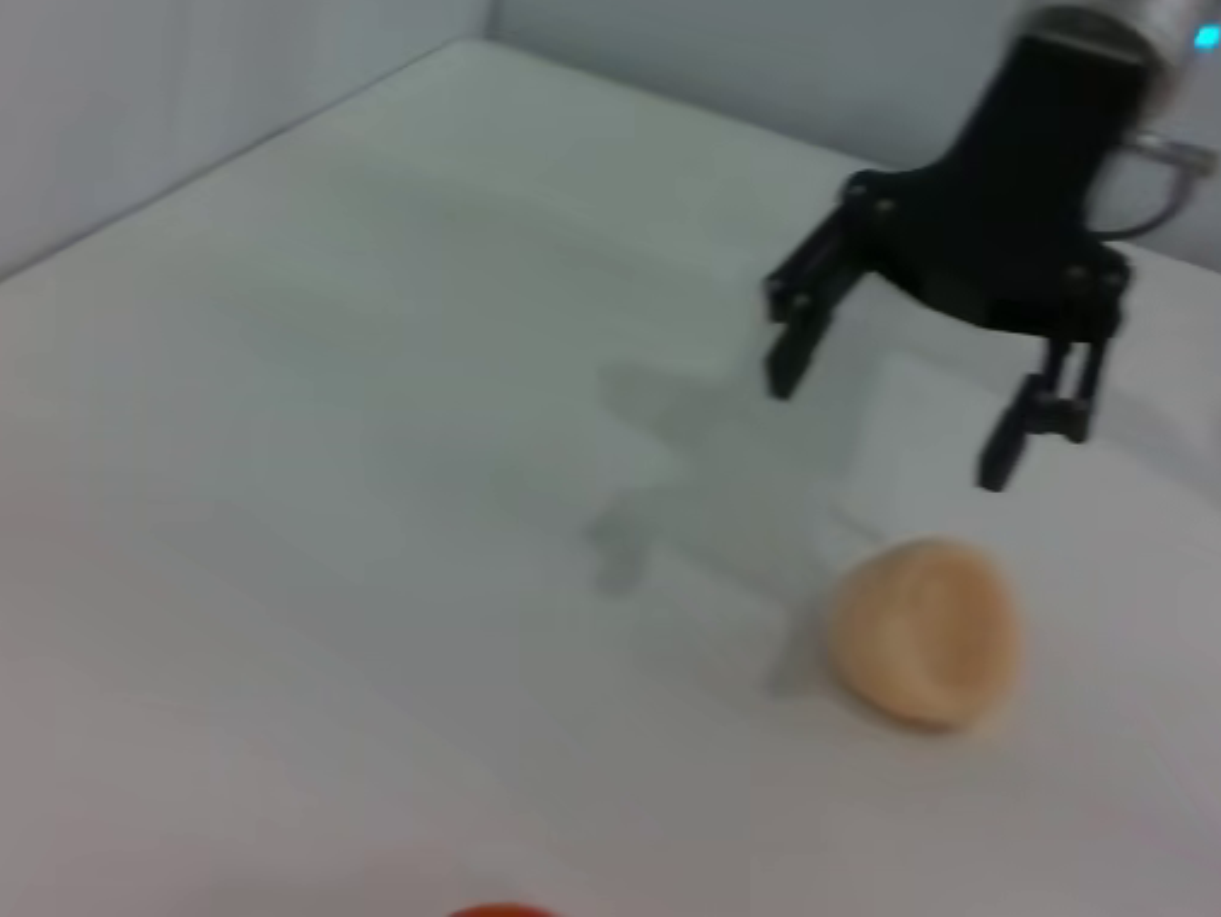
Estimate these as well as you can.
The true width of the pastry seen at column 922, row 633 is 57 mm.
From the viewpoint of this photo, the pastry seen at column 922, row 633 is 445 mm away.
